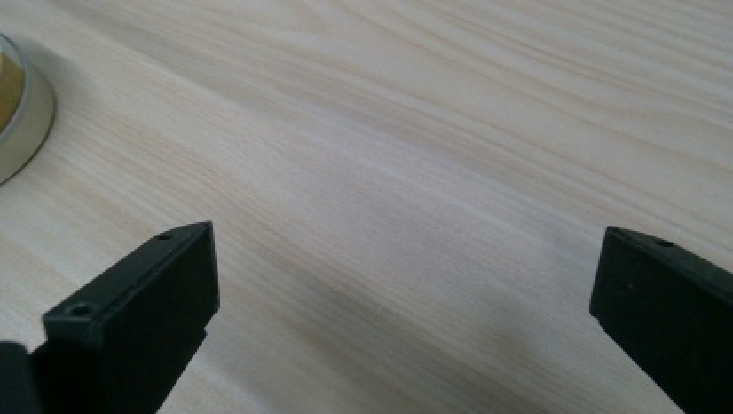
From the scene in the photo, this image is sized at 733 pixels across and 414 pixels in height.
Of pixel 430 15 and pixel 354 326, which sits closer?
pixel 354 326

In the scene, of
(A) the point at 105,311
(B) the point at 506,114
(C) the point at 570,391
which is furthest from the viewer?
(B) the point at 506,114

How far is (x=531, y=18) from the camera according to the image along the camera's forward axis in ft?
0.53

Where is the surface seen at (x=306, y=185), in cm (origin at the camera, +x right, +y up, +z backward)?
(-2.1, 0.8, -13.7)

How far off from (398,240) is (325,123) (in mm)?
53

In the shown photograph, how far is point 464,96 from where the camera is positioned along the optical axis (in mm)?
149

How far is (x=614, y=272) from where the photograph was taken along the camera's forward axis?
8.1 centimetres

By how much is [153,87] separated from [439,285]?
134 millimetres

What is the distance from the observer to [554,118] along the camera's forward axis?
0.14 m

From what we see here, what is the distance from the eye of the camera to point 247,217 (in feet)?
0.44

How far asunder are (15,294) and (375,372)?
12.0 cm

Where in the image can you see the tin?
[9,114]

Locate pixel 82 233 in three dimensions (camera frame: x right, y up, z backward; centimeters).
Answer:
(-9.8, -0.9, -13.2)

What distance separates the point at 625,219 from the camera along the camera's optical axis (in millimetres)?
131

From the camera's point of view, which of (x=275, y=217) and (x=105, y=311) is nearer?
(x=105, y=311)

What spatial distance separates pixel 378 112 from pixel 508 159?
0.05 metres

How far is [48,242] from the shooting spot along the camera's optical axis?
5.16 inches

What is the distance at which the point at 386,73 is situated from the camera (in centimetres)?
15.3
